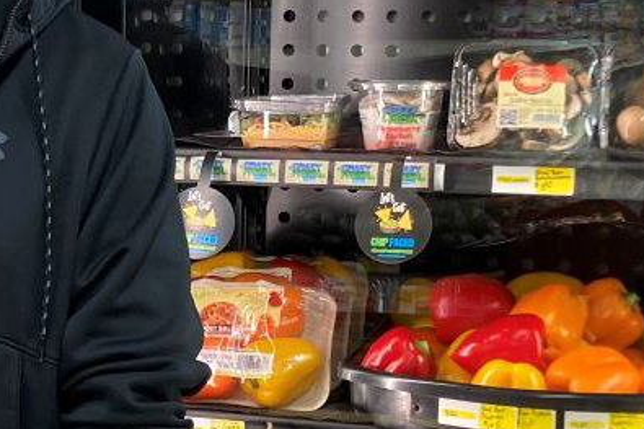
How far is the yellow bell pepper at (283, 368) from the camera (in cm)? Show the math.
Edge pixels: (246, 377), (318, 377)
Actual size ~ 9.9 cm
Size in the image = 318 - 246 = 72 px
Focal length ~ 1440 px
Distance = focal length * actual size / size in the image = 1440 * 9.9 / 72 = 198.0 cm
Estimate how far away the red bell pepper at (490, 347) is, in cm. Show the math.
Edge pixels: (449, 352), (545, 339)
Actual size ~ 12.7 cm
Size in the image = sqrt((545 - 449)**2 + (352 - 339)**2) = 97 px
Distance = focal length * actual size / size in the image = 1440 * 12.7 / 97 = 188.5 cm
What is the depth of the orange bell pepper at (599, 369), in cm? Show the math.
Edge pixels: (544, 372), (641, 375)
Actual size ~ 12.3 cm
Size in the image = sqrt((641 - 544)**2 + (375 - 372)**2) = 97 px
Distance = focal length * actual size / size in the image = 1440 * 12.3 / 97 = 182.6 cm
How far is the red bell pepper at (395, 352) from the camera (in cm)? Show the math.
Edge pixels: (363, 352), (439, 352)
Actual size ~ 10.2 cm
Size in the image = 439 - 363 = 76 px
Distance = focal length * actual size / size in the image = 1440 * 10.2 / 76 = 193.3 cm
